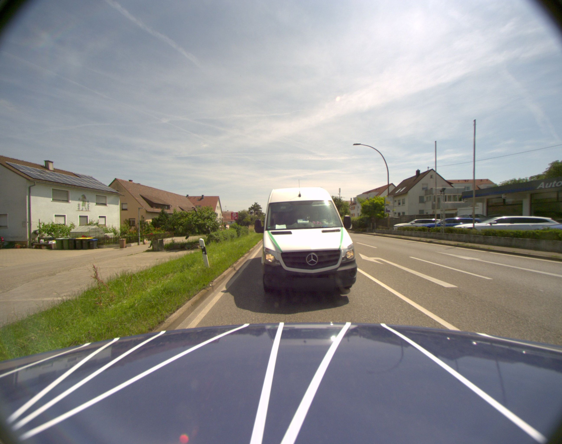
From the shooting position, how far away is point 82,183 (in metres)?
24.6

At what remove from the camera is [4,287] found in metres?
7.62

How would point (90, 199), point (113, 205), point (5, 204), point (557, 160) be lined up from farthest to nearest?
point (557, 160), point (113, 205), point (90, 199), point (5, 204)

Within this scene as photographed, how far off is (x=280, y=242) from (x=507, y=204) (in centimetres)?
2779

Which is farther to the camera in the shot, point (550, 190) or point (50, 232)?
point (50, 232)

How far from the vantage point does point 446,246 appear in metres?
11.1

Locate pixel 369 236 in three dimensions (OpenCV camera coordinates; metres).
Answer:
(8.81, 1.24, 19.83)

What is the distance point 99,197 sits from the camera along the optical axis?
26536mm

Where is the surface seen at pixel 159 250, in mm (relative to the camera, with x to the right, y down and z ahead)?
(-10025, 2109, 16107)

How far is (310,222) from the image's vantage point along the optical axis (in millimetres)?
5873

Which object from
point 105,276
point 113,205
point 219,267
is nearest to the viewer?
point 219,267

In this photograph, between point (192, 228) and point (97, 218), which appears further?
point (97, 218)

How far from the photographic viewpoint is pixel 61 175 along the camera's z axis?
2373 cm

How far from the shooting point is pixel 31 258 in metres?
14.6

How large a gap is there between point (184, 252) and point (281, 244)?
1411 centimetres

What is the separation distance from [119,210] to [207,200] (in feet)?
139

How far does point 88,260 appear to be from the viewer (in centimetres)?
1341

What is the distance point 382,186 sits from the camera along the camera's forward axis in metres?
67.8

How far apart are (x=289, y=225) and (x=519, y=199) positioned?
25.2 meters

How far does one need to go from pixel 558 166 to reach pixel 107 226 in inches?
2772

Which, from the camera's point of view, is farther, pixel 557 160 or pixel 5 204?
pixel 557 160

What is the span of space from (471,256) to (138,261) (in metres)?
17.3

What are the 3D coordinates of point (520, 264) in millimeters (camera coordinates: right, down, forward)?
(8186, 1373, 6782)
